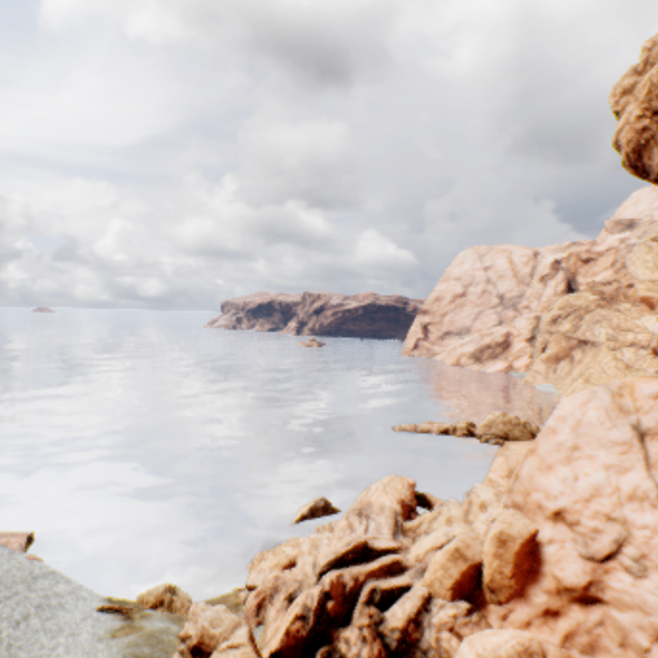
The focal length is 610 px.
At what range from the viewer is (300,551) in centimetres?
2413

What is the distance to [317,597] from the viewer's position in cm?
1863

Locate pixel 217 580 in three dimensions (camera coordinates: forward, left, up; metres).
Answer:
(27.69, 5.22, -11.36)

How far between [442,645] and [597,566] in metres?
4.48

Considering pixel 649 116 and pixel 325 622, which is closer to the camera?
pixel 325 622

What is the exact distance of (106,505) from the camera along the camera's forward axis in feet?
118

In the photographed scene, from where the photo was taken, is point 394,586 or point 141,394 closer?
point 394,586

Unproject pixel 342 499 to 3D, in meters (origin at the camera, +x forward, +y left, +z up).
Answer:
(40.50, -0.49, -10.95)

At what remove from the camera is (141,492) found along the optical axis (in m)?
38.8

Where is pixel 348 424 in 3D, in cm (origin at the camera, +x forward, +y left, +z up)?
(6485, -140, -987)

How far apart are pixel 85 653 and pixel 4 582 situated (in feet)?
21.9

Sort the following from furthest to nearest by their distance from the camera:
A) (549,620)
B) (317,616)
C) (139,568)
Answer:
(139,568), (317,616), (549,620)

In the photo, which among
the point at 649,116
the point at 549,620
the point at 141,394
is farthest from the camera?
the point at 141,394

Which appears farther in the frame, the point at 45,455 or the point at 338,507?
the point at 45,455

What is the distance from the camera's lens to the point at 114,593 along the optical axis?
25.5m

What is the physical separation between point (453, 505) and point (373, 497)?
11.5 ft

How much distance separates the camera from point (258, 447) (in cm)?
5259

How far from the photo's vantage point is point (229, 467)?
46.1m

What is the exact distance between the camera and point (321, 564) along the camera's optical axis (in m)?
19.6

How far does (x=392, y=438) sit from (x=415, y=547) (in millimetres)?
39092

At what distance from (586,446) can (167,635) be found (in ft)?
50.5

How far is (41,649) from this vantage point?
19.1 metres

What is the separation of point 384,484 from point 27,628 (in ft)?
45.0
